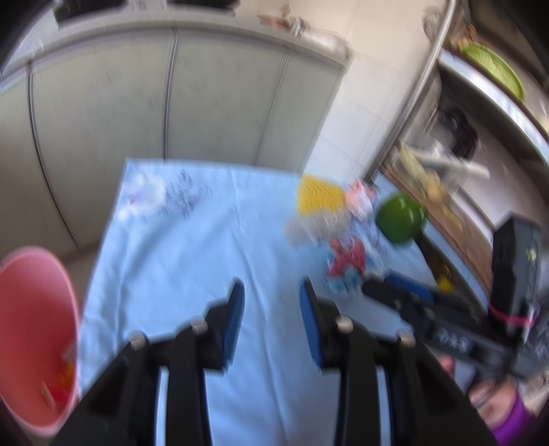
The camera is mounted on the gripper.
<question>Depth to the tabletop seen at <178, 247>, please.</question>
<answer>~8.5 inches</answer>
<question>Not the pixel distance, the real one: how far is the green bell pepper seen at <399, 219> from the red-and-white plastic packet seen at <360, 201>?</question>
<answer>~2.9 inches</answer>
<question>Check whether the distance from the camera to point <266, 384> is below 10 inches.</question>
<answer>yep</answer>
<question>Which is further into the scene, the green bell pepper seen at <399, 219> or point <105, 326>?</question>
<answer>the green bell pepper seen at <399, 219></answer>
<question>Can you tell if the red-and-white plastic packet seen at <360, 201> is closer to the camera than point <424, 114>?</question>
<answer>yep</answer>
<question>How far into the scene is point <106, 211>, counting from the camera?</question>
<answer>~21.4 inches</answer>
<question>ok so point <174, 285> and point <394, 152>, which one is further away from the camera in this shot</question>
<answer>point <394, 152></answer>
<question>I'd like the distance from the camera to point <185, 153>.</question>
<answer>~24.5 inches</answer>
